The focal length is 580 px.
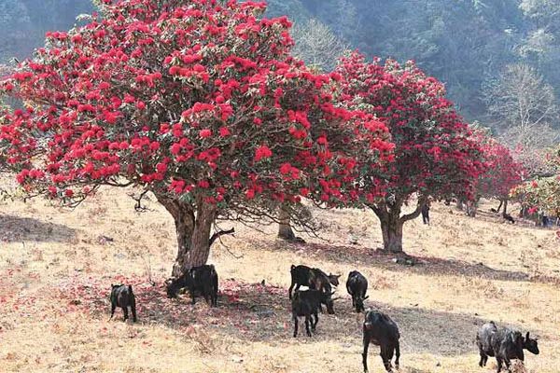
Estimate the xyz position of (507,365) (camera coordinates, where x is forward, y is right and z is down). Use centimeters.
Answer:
(1016, 401, 316)

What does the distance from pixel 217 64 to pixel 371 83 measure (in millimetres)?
13381

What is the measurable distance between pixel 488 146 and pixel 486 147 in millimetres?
1969

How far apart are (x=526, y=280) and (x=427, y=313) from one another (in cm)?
960

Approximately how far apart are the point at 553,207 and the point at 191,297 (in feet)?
44.6

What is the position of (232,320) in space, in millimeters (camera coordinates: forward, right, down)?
(13094, -1073, 3048)

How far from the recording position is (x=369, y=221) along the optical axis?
119 ft

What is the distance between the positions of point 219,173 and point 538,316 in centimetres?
1021

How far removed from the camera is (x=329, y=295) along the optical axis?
1368cm

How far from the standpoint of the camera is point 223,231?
16.0 m

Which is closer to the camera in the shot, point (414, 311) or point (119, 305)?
point (119, 305)

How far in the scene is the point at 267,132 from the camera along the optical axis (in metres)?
12.4

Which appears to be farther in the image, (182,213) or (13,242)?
(13,242)

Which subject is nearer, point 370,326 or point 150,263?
point 370,326

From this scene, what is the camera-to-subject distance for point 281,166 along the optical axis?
1249cm

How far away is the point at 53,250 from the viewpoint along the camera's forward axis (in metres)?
19.6

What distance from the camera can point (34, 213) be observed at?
26.3 meters

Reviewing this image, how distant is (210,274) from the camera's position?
14.0m

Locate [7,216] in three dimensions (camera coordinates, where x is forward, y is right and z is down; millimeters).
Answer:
(24625, -11643, 1298)

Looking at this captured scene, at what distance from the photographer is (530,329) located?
14859 mm

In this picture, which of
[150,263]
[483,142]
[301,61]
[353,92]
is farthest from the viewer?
[483,142]

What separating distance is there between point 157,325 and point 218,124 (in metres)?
4.48

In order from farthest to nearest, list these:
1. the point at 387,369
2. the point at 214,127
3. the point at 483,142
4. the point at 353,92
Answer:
the point at 483,142 → the point at 353,92 → the point at 214,127 → the point at 387,369
